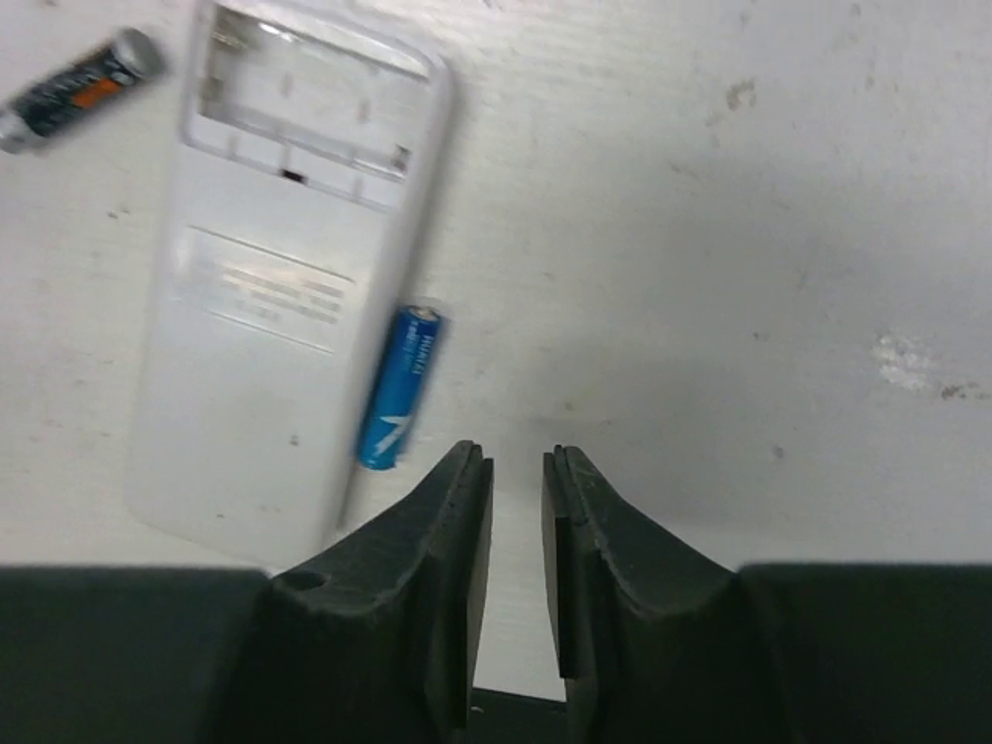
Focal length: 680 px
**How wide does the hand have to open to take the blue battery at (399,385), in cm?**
1.2 cm

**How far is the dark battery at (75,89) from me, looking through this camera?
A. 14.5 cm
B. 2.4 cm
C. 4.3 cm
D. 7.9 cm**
A

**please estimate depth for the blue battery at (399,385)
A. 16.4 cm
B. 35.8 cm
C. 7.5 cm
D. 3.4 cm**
A

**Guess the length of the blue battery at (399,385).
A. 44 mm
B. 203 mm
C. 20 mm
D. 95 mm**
A

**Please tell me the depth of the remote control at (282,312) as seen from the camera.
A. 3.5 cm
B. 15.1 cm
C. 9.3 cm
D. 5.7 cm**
B

